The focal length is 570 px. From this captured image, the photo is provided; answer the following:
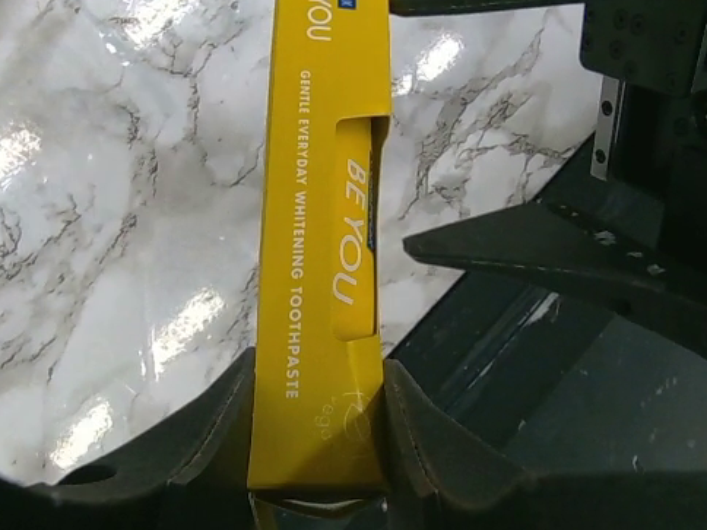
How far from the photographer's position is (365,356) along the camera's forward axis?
129mm

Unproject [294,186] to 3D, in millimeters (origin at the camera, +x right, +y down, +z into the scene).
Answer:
(-14, -19, 140)

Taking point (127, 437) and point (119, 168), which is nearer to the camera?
point (119, 168)

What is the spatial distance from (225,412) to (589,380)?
412mm

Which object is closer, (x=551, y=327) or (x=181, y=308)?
(x=181, y=308)

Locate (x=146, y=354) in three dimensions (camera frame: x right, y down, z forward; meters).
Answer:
(-0.115, 0.050, 0.316)

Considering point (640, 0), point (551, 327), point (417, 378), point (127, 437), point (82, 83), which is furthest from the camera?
point (551, 327)

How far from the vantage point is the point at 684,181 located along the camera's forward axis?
0.636ft

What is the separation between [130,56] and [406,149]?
0.535 ft

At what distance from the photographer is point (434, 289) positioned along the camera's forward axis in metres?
0.383

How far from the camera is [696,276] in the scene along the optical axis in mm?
195

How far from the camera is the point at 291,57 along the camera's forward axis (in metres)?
0.156

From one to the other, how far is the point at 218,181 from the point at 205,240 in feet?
0.108

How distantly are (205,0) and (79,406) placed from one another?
0.741 feet

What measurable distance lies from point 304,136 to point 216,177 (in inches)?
7.20

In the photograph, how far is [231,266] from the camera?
0.327 m

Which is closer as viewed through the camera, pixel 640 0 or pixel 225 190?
pixel 640 0

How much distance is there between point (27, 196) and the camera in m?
0.282

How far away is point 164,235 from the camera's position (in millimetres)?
311

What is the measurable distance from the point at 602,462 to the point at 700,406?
115mm

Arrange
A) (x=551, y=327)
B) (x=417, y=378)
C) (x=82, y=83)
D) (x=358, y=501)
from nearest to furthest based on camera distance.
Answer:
(x=358, y=501)
(x=82, y=83)
(x=417, y=378)
(x=551, y=327)

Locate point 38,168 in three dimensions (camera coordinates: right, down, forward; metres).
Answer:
(-0.155, -0.047, 0.283)

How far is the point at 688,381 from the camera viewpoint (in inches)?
19.46
